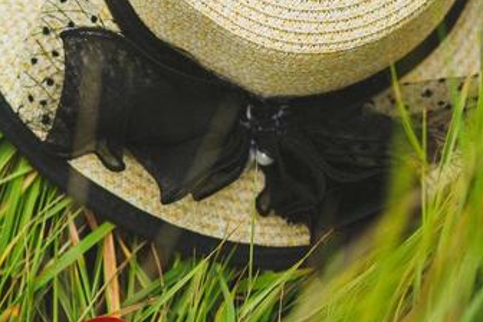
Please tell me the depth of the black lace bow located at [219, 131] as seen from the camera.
75.3 cm
